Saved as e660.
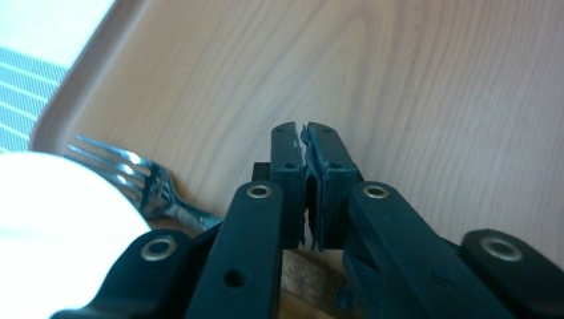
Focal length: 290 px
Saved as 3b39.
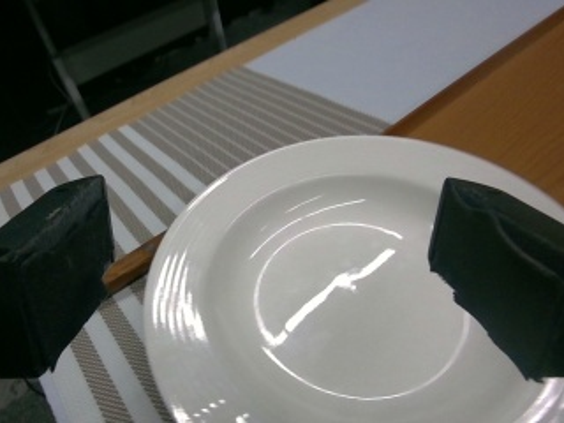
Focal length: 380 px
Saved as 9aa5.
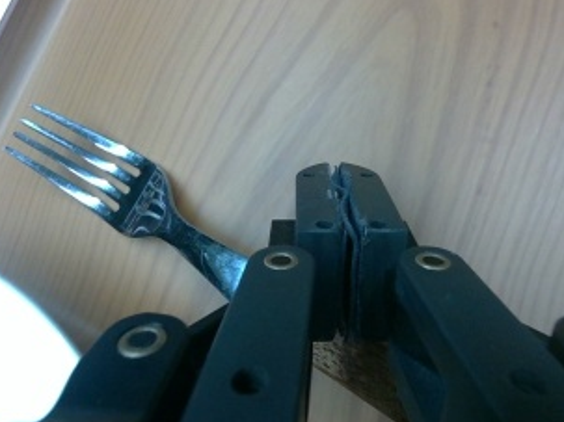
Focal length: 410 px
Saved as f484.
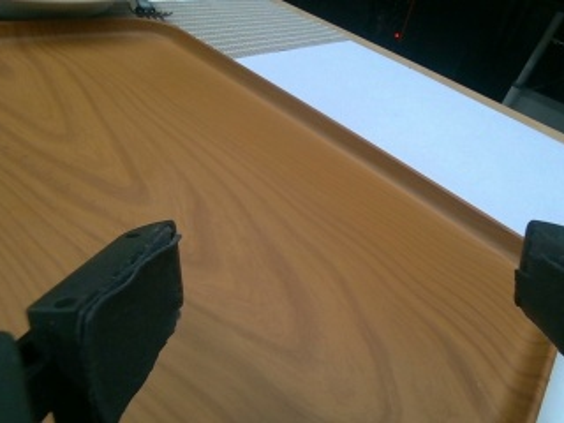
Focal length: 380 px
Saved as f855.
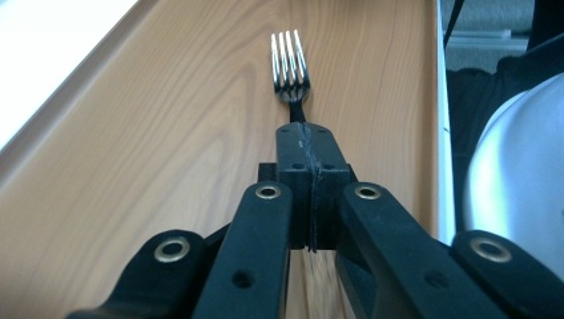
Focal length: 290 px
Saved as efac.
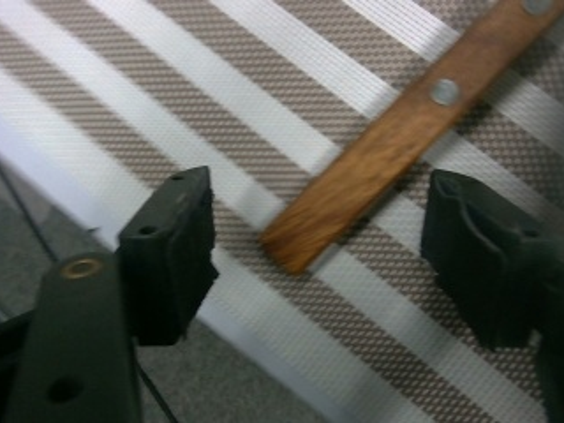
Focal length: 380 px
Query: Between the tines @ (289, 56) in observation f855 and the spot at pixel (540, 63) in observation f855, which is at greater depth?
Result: spot at pixel (540, 63) in observation f855
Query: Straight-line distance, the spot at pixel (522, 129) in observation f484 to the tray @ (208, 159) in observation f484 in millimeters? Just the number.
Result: 321
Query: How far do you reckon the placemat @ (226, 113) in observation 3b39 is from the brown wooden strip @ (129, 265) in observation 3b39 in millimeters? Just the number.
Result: 201
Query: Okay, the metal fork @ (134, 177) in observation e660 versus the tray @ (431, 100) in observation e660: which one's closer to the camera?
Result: tray
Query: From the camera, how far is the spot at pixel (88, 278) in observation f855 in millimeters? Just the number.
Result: 145
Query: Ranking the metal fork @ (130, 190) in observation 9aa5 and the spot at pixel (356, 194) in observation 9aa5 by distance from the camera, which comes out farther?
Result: metal fork @ (130, 190) in observation 9aa5
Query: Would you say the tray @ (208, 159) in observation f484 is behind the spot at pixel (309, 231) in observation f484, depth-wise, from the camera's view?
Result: Yep
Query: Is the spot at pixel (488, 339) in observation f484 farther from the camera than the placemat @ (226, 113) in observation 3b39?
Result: Nope
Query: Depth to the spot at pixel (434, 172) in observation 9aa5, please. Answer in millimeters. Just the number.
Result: 105
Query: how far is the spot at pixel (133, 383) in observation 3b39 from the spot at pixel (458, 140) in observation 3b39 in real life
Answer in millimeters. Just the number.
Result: 275
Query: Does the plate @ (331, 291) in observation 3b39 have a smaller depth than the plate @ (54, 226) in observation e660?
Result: Nope
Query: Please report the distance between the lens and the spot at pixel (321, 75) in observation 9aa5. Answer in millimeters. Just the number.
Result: 123
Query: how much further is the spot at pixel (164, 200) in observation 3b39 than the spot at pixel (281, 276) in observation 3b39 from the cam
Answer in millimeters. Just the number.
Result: 67
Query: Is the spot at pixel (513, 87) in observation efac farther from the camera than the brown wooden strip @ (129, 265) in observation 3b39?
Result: Nope
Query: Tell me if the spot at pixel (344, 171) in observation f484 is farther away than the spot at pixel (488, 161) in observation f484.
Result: Nope
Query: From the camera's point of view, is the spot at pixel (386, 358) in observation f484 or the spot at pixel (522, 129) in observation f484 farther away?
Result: spot at pixel (522, 129) in observation f484
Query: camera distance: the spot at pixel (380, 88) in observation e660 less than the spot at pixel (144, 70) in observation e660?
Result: Yep
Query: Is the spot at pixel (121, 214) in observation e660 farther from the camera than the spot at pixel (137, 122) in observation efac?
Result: Nope
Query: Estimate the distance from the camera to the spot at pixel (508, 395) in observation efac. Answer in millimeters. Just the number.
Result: 103
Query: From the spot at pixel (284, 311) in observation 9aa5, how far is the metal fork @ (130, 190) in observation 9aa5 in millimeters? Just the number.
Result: 88
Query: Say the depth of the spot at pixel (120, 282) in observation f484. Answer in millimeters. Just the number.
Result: 69
